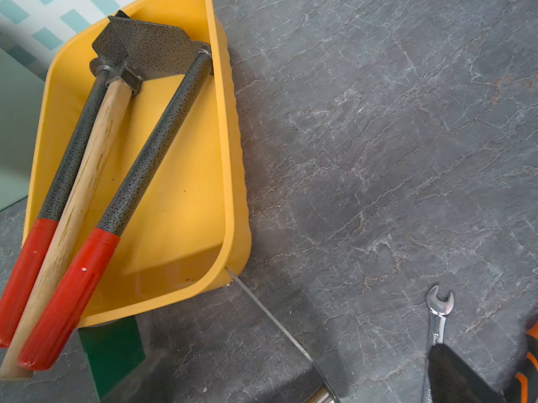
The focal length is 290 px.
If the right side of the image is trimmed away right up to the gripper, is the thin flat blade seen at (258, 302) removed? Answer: No.
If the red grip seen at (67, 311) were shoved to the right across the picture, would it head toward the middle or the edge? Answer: The middle.
